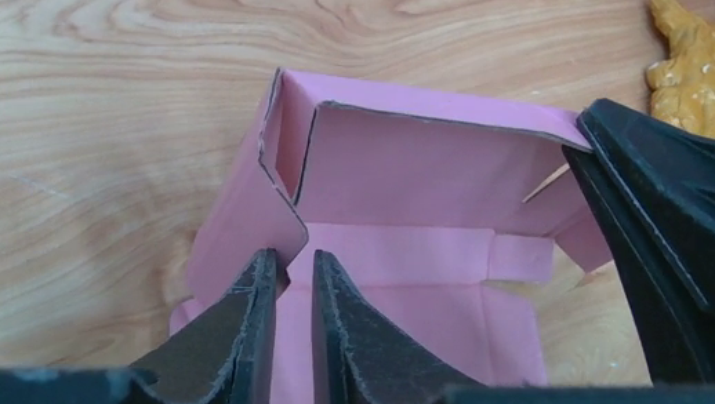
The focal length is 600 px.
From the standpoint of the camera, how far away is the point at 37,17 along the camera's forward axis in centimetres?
21.0

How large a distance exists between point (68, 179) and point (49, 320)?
4.9 cm

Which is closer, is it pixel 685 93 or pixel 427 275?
pixel 427 275

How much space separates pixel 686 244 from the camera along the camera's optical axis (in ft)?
0.49

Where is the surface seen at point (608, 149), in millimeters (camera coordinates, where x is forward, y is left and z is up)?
(174, -70, 15)

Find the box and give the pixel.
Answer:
(434,167)

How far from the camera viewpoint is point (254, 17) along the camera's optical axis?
255 mm

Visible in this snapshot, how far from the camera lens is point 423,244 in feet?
0.80

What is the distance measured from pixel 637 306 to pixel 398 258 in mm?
96

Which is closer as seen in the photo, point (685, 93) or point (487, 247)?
point (487, 247)

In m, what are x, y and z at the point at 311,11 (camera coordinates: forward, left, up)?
(0.271, 0.021, 0.087)

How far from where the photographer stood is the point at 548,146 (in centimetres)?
19.9

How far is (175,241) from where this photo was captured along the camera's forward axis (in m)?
0.21

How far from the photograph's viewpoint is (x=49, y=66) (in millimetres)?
207

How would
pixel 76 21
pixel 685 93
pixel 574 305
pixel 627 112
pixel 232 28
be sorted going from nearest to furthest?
pixel 627 112 → pixel 76 21 → pixel 232 28 → pixel 574 305 → pixel 685 93

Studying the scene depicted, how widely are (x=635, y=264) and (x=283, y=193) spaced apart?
0.308ft

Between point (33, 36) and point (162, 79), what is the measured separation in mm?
48

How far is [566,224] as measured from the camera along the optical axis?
253 millimetres
